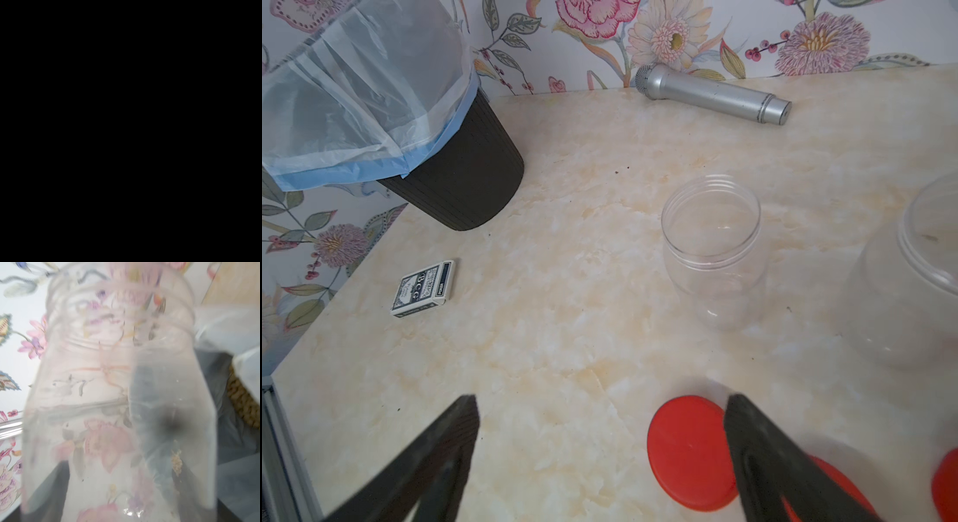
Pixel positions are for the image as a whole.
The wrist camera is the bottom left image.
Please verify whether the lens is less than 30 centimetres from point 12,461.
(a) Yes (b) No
b
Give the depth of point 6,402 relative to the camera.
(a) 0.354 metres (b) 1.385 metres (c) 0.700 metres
a
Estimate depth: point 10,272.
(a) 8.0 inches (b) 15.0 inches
a
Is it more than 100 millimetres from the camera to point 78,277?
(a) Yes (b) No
a
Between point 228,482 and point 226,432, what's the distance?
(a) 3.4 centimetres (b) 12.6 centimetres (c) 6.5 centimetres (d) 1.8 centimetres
b
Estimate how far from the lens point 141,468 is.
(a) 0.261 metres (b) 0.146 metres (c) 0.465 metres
b
